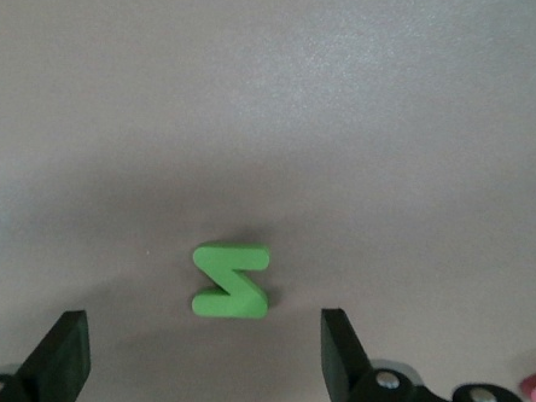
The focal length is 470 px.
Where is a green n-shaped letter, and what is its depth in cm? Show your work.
Position in the image: (237, 296)
Edge pixels: (229, 316), (231, 244)
Span in pixels = √((231 − 229)² + (316 − 244)²) = 72 px
Physical span ≈ 3.1 cm
Distance = focal length × physical span / span in pixels = 470 × 3.1 / 72 = 20.2 cm
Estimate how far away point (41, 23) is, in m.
0.200
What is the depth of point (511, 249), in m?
0.195
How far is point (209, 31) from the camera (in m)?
0.197
